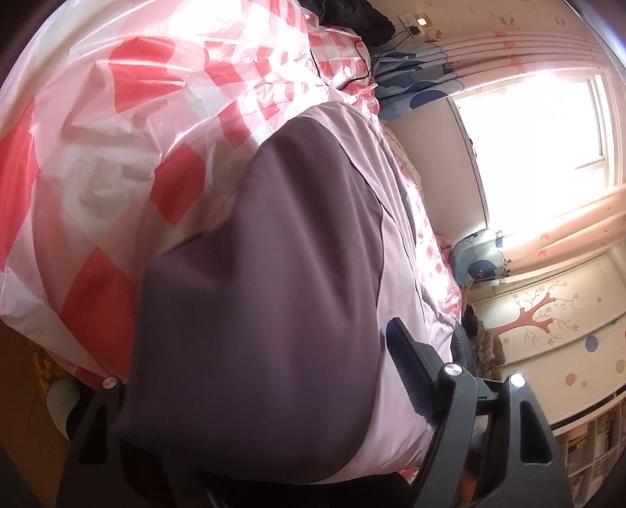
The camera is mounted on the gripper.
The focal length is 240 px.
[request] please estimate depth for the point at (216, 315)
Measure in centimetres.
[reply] 7.5 centimetres.
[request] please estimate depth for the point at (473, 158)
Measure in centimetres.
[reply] 113.6 centimetres.
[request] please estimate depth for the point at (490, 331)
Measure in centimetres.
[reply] 128.3 centimetres.
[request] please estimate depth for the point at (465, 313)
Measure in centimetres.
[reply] 141.7 centimetres.
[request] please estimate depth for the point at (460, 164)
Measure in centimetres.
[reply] 119.6 centimetres.
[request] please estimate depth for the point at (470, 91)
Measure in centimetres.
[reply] 79.3 centimetres.
